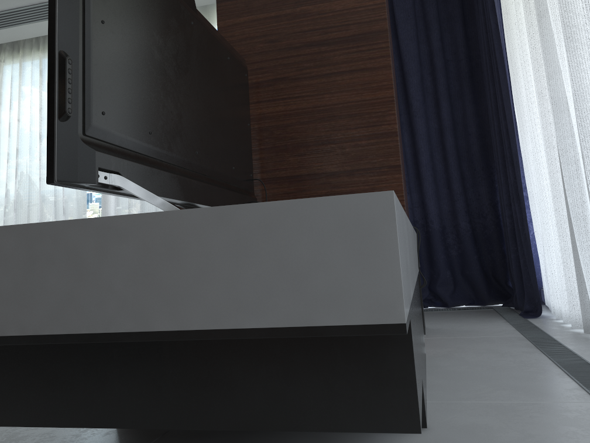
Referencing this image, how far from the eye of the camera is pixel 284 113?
229cm

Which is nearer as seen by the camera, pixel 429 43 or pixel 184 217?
pixel 184 217

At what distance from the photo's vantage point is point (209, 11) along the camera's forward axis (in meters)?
4.26

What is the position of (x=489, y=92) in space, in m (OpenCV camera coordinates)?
(1.29, -0.85, 3.39)

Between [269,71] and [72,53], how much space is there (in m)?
1.35

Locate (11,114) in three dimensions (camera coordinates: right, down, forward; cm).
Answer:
(-264, -99, 474)

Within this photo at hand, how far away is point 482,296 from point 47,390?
10.2 ft

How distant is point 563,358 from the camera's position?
189cm

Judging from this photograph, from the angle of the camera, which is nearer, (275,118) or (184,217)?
(184,217)

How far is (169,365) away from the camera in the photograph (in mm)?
1008

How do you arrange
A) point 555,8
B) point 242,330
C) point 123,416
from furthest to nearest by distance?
point 555,8 → point 123,416 → point 242,330

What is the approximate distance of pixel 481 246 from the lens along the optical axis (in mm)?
3686

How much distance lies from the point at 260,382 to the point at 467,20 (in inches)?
141

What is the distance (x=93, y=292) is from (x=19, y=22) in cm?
439

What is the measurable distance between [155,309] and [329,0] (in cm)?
187

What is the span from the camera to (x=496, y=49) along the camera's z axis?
310cm

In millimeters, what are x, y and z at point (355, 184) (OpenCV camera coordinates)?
(258, -159, 2194)

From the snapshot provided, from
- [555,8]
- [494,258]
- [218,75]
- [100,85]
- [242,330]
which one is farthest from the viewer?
[494,258]

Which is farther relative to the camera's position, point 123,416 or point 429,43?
point 429,43

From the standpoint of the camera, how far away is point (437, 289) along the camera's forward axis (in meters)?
3.67

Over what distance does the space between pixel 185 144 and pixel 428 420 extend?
3.24 ft

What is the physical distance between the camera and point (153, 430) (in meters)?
1.38

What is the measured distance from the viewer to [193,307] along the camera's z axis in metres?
0.81
